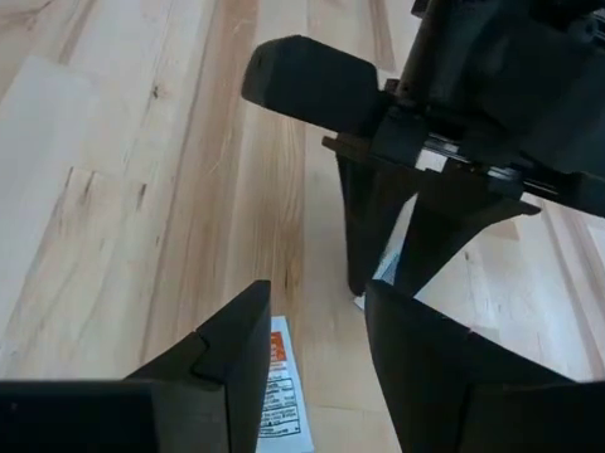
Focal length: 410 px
i need the depth for the point at (587, 282)
Use mm. Answer in a sentence.
The point at (587, 282) appears at a camera distance of 323 millimetres.
what is distance of the point at (327, 225) to the camera
Use mm. Answer in a sentence.
From the viewpoint of this photo, the point at (327, 225) is 252 millimetres away.
How much distance lies between the point at (587, 282) and the point at (299, 134), point to point? Use mm. Answer in a sentence.
In the real scene, the point at (587, 282) and the point at (299, 134) are separated by 250 millimetres, point to point.
Q: distance between the point at (468, 97) and the point at (93, 346)? Use mm. Answer in a sentence.
The segment joining the point at (468, 97) and the point at (93, 346) has a length of 184 millimetres.
What's farther from the viewpoint: the point at (223, 72) or the point at (416, 105)? Answer in a sentence.
When the point at (223, 72) and the point at (416, 105) are compared by camera distance, the farther is the point at (223, 72).
